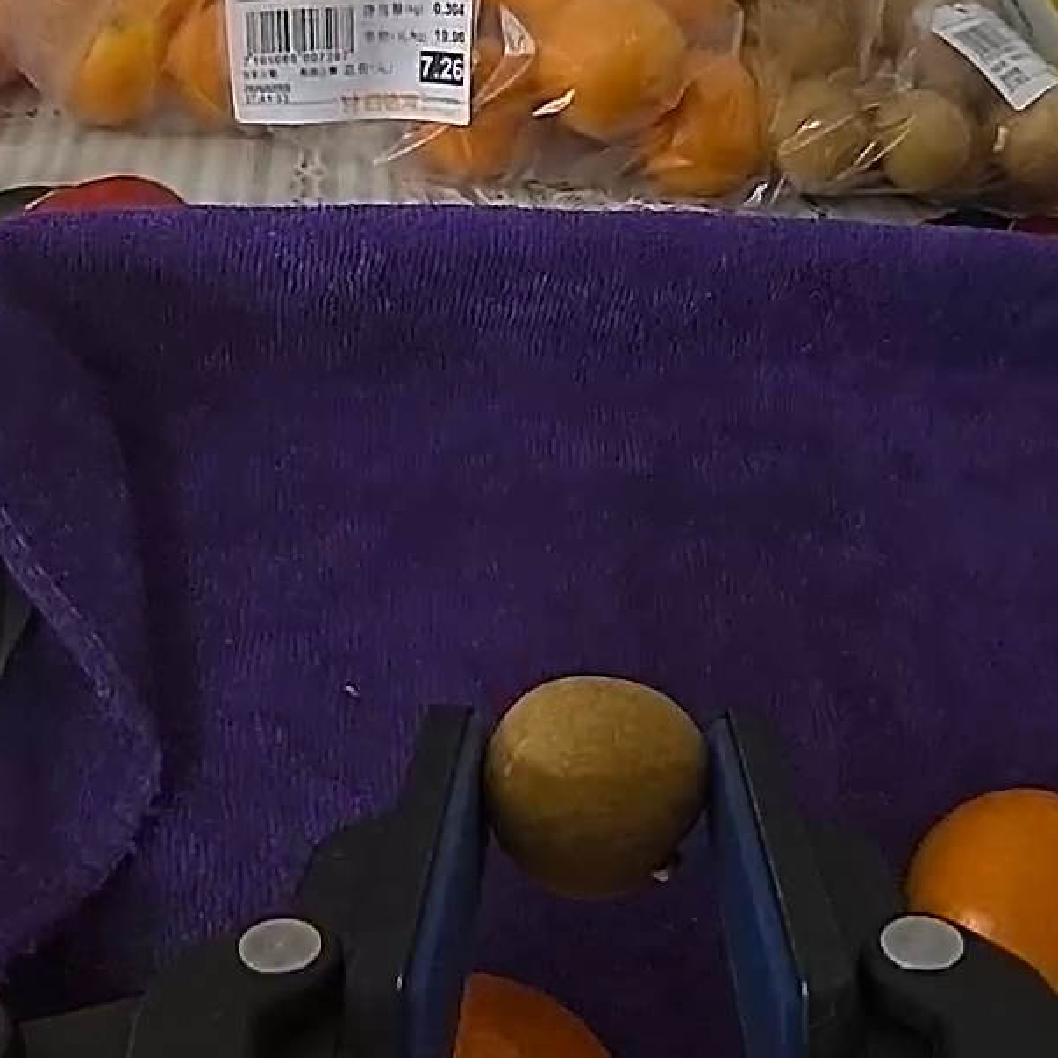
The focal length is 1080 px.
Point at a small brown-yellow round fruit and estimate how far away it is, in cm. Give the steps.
Position in the image: (597, 771)
Edge pixels: (594, 676), (594, 897)
Size in the image = 897 - 676 = 221 px
Real size ≈ 2.4 cm
Distance = focal length · real size / size in the image = 1080 · 2.4 / 221 = 11.7 cm
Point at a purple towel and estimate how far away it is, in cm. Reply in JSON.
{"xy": [306, 478], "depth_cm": 17.5}
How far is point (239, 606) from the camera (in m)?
0.160
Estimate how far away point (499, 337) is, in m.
0.185
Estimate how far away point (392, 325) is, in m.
0.178
